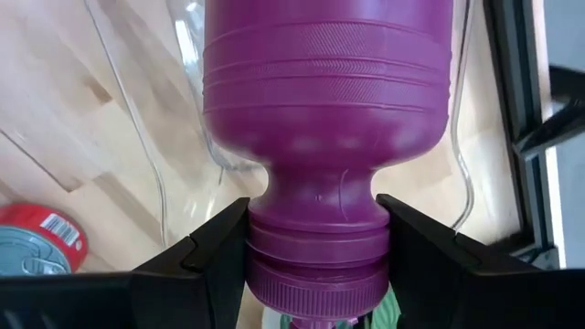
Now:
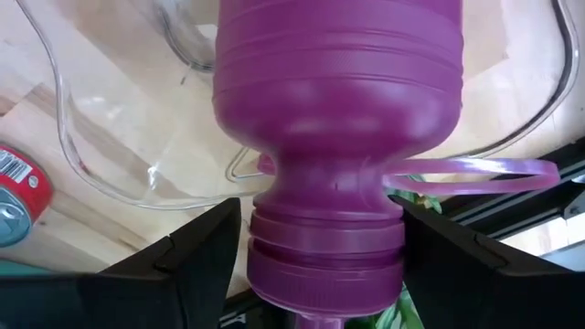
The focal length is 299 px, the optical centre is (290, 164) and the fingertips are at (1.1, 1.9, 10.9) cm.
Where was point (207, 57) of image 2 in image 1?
[238, 163]
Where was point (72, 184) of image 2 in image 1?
[105, 249]
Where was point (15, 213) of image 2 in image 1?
[59, 271]
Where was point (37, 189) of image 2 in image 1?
[79, 251]
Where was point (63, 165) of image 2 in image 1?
[105, 234]
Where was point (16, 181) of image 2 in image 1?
[68, 244]
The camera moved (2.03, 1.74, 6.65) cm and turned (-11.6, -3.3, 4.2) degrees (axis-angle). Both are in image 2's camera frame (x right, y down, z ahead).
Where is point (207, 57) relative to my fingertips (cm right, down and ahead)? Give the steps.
Same point in image 1: (238, 163)
Lens distortion: small
Without the rotation = (238, 163) rotated by (11.6, 3.3, -4.2) degrees = (253, 105)
Shift in y = 105 - 57 = 48 px
Pixels from centre = 105 - 164 = -59 px
Depth = (focal length × move down - pixels from centre × move ahead) / shift = (299 × 1.74 - (-59) × 6.65) / 48 = (520.26 - (-392.35)) / 48 = 912.61 / 48 = 19.0 cm
Right of the camera = (x - centre x) × depth / focal length = (207 - 290) × 19.0 / 299 = -5.3 cm
Down from the camera = (y - centre y) × depth / focal length = (57 - 164) × 19.0 / 299 = -6.8 cm
Offset = (right, down, depth) - fingertips = (-5.3, -6.8, 19.0) - (1.1, 1.9, 10.9) = (-6.4, -8.7, 8.1) cm
Between the fingers? no
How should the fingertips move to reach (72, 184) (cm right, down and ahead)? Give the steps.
Same point in image 1: (105, 249)
Lens distortion: small
Without the rotation = (105, 249) rotated by (11.6, 3.3, -4.2) degrees = (139, 196)
Shift in x = 139 - 72 = 67 px
Pixels from centre = 139 - 290 = -151 px
Depth = (focal length × move right - pixels from centre × move ahead) / shift = (299 × 2.03 - (-151) × 6.65) / 67 = (606.97 - (-1004.15)) / 67 = 1611.12 / 67 = 24.0 cm
Right of the camera ≈ -17.7 cm
Down from the camera ≈ 1.6 cm
Offset = (right, down, depth) - fingertips = (-17.7, 1.6, 24.0) - (1.1, 1.9, 10.9) = (-18.8, -0.3, 13.1) cm
Between the fingers? no
